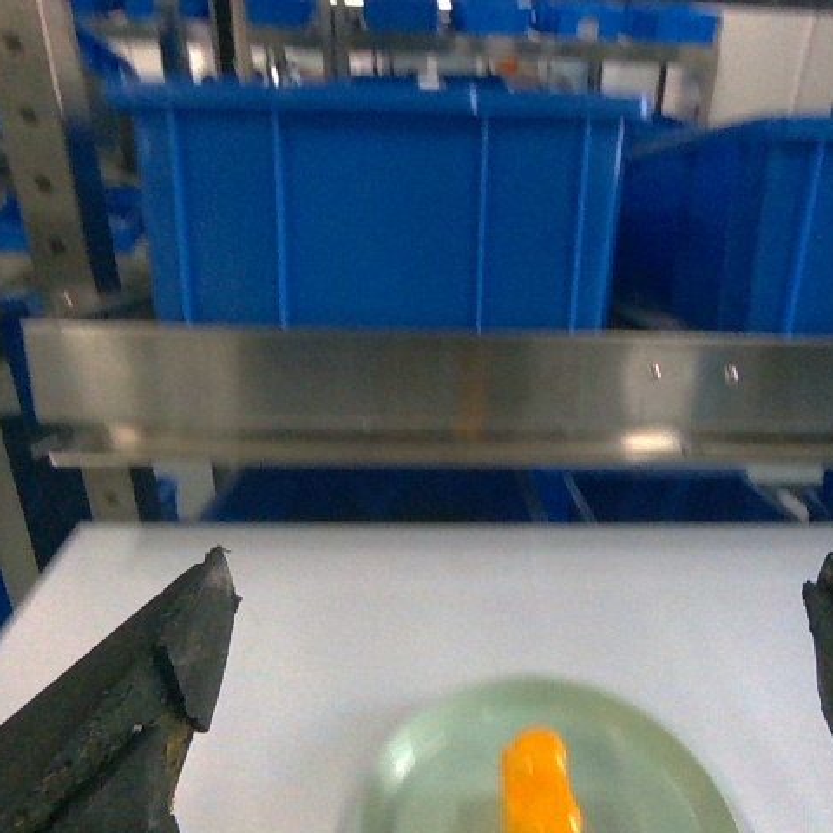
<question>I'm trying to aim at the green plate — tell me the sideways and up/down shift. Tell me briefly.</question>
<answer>Translate 9 centimetres to the right and 28 centimetres down.</answer>
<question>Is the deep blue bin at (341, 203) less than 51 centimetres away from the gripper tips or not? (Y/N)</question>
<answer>Y</answer>
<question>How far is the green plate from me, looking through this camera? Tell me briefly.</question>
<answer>37 centimetres.</answer>
